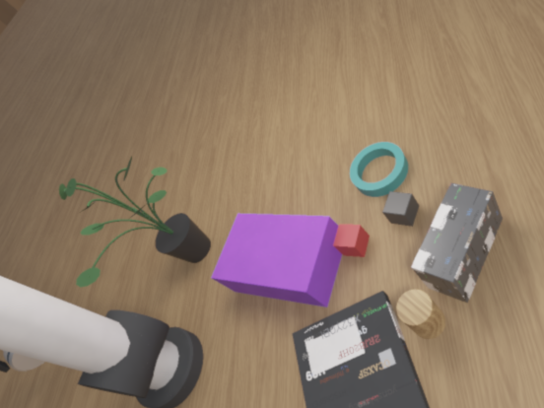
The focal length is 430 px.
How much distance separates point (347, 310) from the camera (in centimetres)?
66.1

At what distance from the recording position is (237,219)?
0.835m

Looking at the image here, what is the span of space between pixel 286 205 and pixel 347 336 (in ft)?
1.053

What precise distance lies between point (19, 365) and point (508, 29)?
1.163m

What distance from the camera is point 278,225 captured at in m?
0.766

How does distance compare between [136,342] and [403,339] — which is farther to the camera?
[136,342]

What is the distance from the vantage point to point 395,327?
23.78 inches

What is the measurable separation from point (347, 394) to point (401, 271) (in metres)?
0.197

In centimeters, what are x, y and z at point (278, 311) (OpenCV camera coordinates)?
(1.4, 18.7, 76.1)

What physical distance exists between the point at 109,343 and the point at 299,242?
0.320 m

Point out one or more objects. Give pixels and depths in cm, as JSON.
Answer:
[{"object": "block", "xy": [351, 240], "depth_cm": 69.8}, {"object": "box", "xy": [458, 241], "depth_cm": 55.1}, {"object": "cylinder", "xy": [421, 313], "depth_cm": 54.8}, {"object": "book", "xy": [367, 399], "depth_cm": 57.9}]

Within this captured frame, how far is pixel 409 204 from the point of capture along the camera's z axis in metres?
0.674

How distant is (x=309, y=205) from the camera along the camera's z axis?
846 millimetres

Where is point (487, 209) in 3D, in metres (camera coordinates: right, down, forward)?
(0.292, 0.008, 0.558)

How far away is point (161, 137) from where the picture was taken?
1.326m

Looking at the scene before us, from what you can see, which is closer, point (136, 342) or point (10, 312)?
point (10, 312)

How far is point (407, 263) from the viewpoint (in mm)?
665
